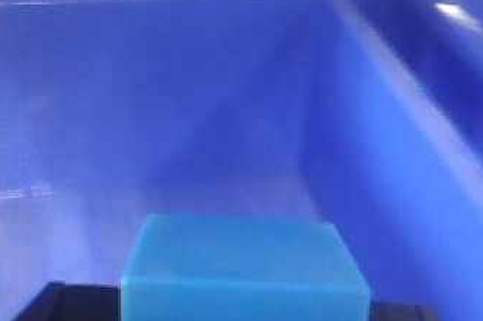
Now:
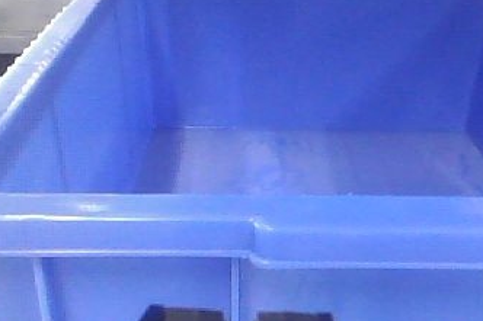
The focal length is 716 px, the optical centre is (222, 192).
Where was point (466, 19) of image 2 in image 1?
[285, 59]
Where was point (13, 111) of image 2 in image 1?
out of view
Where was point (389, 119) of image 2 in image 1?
[211, 166]
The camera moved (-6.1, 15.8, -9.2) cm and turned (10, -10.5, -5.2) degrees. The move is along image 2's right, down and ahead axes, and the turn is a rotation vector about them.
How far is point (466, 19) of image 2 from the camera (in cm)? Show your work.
In image 1: (285, 59)
Lens distortion: small
With the camera's turn undone = (285, 59) rotated by (-10, 10.5, 5.2) degrees = (425, 196)
Disparity in y = 196 - 19 = 177 px
Pixels from centre = 196 - 192 = 4 px
Depth = (focal length · move down - pixels from centre · move ahead) / disparity = (716 · 15.8 - 4 · (-9.2)) / 177 = (11312.8 - (-36.8)) / 177 = 11349.6 / 177 = 64.1 cm
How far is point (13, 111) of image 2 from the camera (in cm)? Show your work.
In image 1: out of view, so can't triangulate
Depth by eye ≈ 30.7 cm
